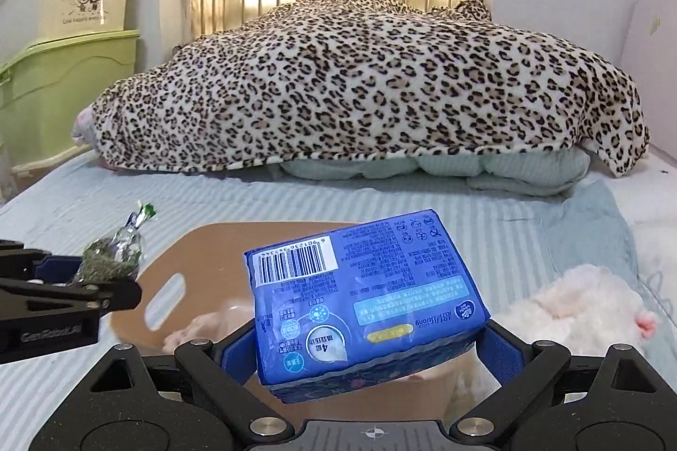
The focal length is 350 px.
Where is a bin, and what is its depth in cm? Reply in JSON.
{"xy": [188, 261], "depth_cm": 35.5}
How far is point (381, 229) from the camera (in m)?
0.140
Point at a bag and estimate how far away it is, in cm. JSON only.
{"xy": [113, 254], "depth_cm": 17.2}
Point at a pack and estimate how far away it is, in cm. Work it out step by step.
Location: (362, 294)
Opposite edges: (255, 332), (471, 278)
Size in the image = √((471 − 255)² + (332 − 278)²) = 223 px
Actual size ≈ 8.0 cm
Depth = focal length × actual size / size in the image = 350 × 8.0 / 223 = 12.6 cm
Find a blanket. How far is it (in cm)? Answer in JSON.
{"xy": [376, 83], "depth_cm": 60.7}
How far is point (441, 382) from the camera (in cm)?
19.8
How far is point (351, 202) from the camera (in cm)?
65.4
